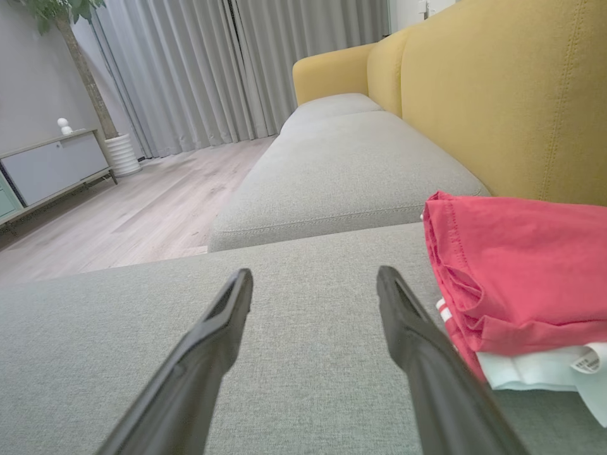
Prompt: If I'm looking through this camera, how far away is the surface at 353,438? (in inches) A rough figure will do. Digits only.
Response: 7

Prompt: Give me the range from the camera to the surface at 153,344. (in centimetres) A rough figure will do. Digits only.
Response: 27

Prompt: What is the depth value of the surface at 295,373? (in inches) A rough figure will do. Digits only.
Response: 8

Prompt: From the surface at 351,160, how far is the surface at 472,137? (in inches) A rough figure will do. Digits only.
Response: 10

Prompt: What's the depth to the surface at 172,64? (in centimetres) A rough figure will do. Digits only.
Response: 349

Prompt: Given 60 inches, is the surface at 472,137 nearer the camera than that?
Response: Yes

